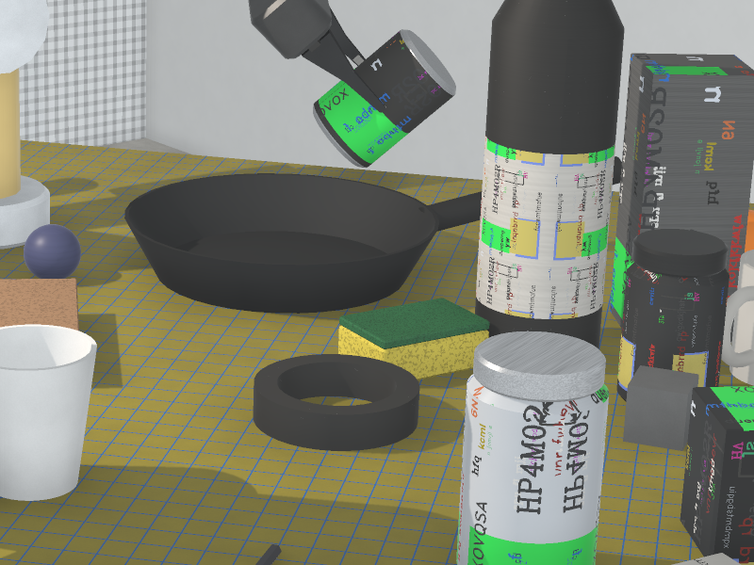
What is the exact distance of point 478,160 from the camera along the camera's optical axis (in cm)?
460.2

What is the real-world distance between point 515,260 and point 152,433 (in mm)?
277

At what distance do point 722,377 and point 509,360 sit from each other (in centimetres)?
39.1

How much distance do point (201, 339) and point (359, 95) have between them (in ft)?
1.367

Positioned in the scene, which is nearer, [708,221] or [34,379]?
[34,379]

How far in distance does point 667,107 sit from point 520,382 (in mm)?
428

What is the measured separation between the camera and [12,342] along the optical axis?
1.221 m

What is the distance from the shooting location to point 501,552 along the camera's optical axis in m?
1.087

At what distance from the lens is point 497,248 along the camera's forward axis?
1.405 m

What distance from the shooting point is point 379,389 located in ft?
4.428

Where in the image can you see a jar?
(532, 451)

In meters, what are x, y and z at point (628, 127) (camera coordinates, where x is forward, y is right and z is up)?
(1.492, 0.180, 0.111)

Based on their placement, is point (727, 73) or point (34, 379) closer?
point (34, 379)

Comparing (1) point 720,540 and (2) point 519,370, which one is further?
(1) point 720,540

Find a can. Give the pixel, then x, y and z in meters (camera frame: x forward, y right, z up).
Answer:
(397, 87), at (1.794, 0.017, 0.168)

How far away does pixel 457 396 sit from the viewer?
1372 millimetres

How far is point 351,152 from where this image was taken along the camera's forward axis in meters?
1.816

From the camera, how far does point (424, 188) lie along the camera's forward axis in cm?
184.2

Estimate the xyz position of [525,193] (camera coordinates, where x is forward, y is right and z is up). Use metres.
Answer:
(1.381, 0.098, 0.059)
